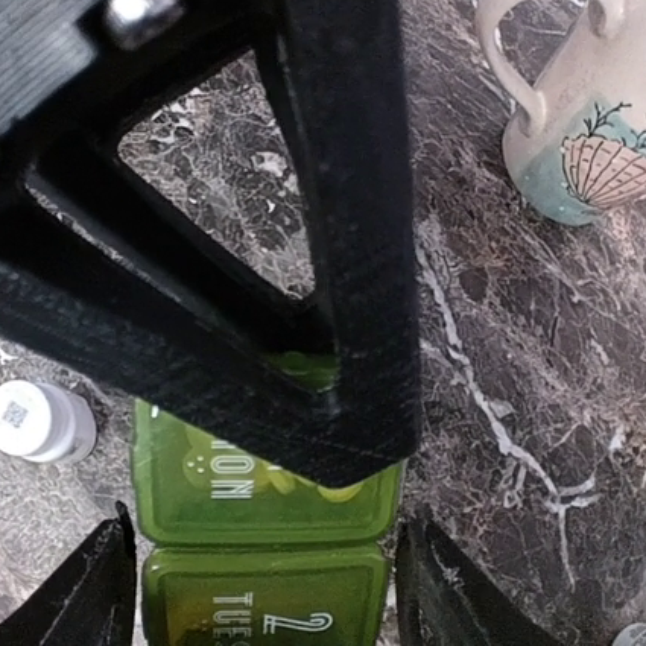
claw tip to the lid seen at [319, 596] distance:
2 cm
